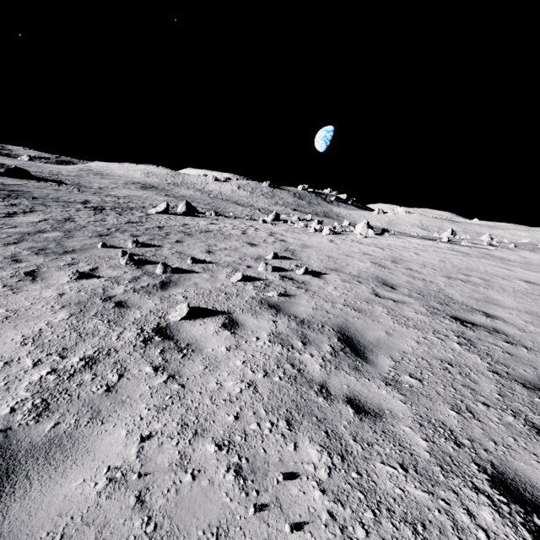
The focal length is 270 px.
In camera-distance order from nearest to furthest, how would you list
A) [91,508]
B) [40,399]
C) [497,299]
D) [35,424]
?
[91,508] < [35,424] < [40,399] < [497,299]

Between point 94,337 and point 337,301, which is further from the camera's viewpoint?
point 337,301

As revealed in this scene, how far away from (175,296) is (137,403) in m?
2.92

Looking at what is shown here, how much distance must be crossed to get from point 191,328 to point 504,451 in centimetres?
388

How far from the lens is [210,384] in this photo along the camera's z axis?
3000 mm

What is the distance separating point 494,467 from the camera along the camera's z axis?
2.38 m

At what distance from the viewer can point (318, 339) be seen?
13.9 ft

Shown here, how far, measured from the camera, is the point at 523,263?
12.0m

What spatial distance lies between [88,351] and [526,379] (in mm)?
5898

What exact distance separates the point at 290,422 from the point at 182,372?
1361 mm

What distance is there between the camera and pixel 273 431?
247 cm

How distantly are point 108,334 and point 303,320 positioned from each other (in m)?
3.06

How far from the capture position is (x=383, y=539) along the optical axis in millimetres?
1762

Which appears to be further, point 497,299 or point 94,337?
point 497,299

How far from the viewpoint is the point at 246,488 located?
1.97 metres

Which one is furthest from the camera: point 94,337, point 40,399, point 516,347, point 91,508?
point 516,347

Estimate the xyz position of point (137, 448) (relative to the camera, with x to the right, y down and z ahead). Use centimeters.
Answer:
(-107, 144, 218)

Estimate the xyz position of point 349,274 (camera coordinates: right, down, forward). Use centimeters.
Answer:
(248, 14, 841)

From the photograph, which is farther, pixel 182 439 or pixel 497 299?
pixel 497 299

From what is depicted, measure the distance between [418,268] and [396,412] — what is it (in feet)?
27.7

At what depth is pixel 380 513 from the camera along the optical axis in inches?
75.3

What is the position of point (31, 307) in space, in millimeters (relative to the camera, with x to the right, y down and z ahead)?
(-3807, 600, 4312)

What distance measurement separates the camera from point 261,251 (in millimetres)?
11023
